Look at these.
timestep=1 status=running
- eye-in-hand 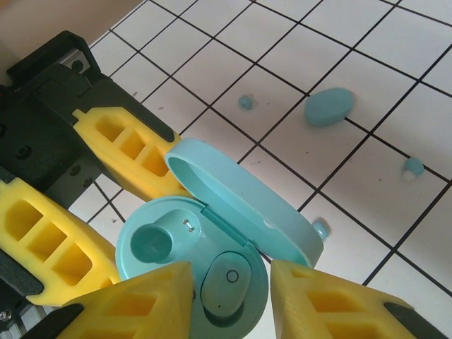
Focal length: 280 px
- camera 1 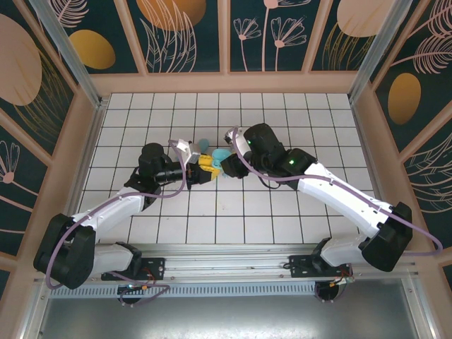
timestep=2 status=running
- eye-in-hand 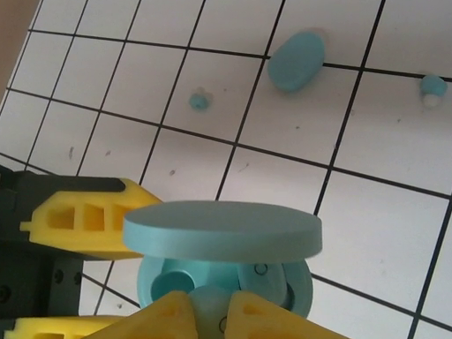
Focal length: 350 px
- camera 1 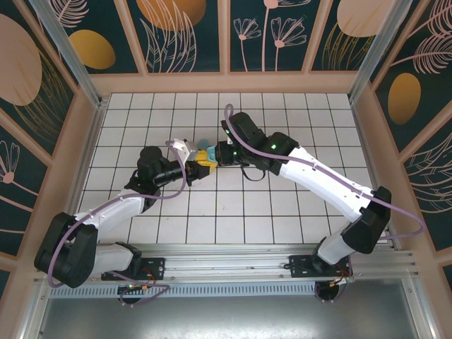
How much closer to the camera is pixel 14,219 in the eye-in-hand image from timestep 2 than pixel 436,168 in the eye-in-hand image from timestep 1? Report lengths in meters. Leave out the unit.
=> 0.192
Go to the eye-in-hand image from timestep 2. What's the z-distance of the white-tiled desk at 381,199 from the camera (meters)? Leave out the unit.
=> 0.313
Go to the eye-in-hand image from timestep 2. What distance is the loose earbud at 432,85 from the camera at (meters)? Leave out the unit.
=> 0.308
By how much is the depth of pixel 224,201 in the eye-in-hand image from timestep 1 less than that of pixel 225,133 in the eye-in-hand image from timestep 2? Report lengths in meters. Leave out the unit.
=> 0.276
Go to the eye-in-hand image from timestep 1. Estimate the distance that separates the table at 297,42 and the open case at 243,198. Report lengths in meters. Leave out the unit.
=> 0.416
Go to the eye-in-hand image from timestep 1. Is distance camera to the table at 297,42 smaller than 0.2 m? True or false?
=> False.
